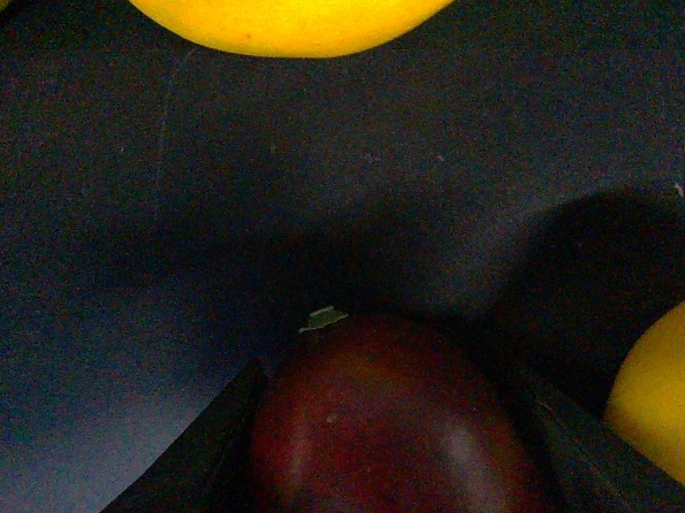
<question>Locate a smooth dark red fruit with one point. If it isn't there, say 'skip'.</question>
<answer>[397, 460]</answer>
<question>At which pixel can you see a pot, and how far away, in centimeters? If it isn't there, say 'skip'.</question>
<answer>skip</answer>
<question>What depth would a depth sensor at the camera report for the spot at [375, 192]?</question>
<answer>10.9 centimeters.</answer>
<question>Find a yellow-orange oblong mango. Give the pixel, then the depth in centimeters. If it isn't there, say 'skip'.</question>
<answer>[661, 403], 7.5 centimeters</answer>
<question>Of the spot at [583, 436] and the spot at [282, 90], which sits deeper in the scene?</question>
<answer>The spot at [282, 90].</answer>
